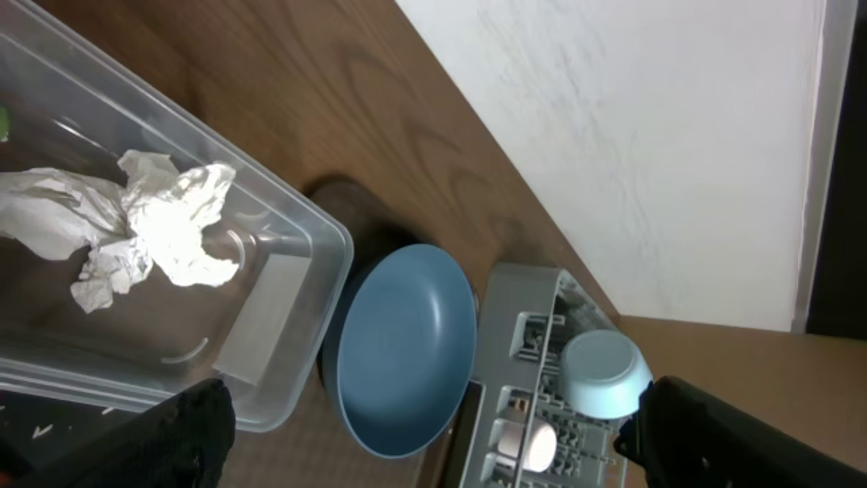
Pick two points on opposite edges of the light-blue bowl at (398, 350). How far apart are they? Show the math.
Actual size ≈ 19.7 cm
Edge pixels: (365, 448), (437, 247)
Size in pixels = √((437 - 365)² + (448 - 247)²) = 214 px
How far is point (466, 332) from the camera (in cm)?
50.5
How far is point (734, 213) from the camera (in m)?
0.629
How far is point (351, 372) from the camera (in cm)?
42.1
